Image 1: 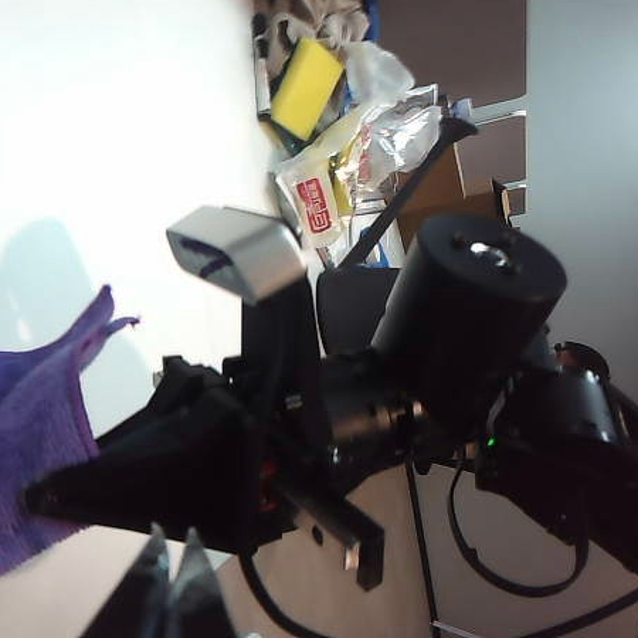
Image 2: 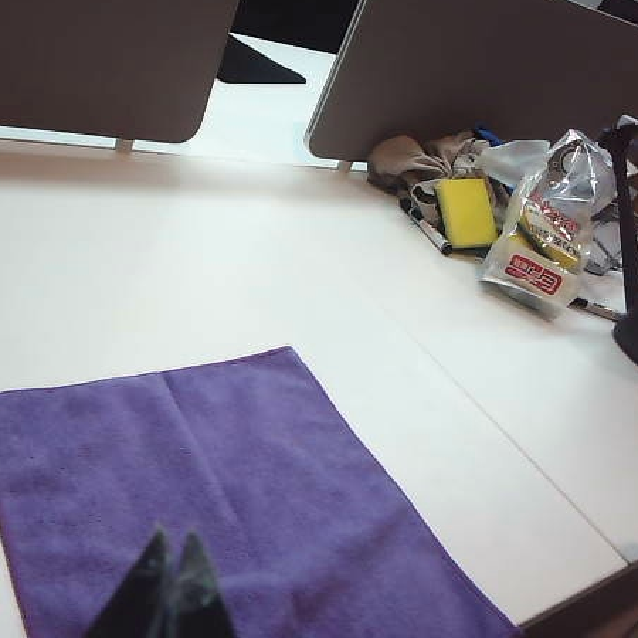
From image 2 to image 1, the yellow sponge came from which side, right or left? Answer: right
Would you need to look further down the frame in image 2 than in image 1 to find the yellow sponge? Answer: yes
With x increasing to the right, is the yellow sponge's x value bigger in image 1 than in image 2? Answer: no
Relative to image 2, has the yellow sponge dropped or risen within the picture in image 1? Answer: risen
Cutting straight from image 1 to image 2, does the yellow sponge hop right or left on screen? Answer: right
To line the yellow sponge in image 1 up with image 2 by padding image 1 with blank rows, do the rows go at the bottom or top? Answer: top
